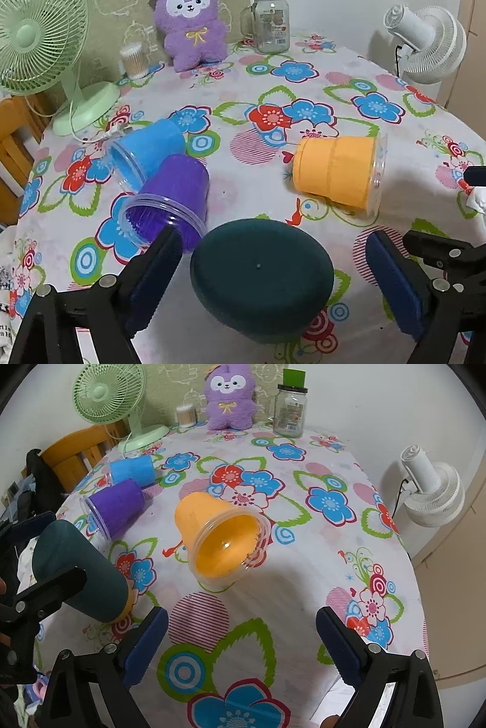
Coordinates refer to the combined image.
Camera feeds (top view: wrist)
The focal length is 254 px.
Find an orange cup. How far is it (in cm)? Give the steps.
Pixel: (338, 172)
Endpoints: (292, 165), (380, 175)
Apparent size = sqrt((380 - 292)**2 + (175 - 165)**2) = 89 px
Real size ~ 7.7 cm
Depth = focal length * real size / apparent size = 254 * 7.7 / 89 = 22.0 cm
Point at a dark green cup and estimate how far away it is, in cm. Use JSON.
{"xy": [262, 278], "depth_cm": 9.3}
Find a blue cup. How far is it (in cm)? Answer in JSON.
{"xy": [148, 151], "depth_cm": 23.5}
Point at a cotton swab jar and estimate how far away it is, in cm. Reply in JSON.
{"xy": [134, 61], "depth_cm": 46.4}
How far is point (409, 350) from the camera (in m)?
0.135
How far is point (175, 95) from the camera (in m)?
0.419
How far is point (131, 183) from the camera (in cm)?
26.8
